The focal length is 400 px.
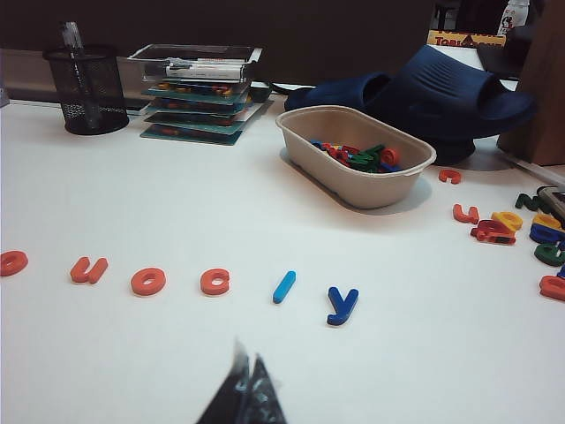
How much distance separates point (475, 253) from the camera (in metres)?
0.352

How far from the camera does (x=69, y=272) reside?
318 millimetres

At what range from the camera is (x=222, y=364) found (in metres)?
0.252

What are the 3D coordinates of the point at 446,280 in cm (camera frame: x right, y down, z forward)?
(12.7, 5.6, 32.3)

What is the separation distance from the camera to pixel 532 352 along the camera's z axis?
26.6cm

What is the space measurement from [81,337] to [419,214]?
31.1 cm

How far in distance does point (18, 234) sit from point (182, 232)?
0.141 meters

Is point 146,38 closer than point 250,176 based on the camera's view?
No

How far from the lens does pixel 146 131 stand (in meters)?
0.553

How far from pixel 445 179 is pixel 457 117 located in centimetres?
7.0

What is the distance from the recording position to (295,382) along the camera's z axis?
0.242 meters

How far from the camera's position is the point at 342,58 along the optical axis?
646 mm

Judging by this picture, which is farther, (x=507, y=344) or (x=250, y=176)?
(x=250, y=176)

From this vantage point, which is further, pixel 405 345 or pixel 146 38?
pixel 146 38

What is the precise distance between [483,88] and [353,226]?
24.2 centimetres

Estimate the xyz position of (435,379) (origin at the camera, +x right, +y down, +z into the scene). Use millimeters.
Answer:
(91, 103, 248)

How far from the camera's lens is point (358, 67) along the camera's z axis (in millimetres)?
651

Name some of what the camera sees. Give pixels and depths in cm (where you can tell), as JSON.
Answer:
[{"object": "ring", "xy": [146, 280]}, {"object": "light-blue bar", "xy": [284, 285], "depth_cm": 30.4}]
